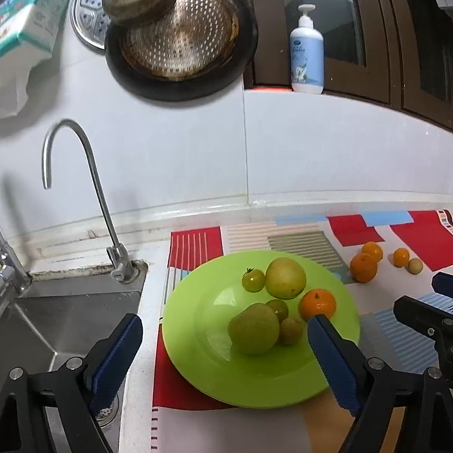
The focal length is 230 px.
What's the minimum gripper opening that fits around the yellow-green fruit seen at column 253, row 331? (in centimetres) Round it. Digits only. 5
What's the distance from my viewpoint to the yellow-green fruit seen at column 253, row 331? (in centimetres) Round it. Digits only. 20
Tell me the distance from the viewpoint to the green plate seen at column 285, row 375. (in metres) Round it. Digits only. 0.19
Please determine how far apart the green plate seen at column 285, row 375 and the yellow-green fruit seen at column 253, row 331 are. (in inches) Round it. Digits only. 2
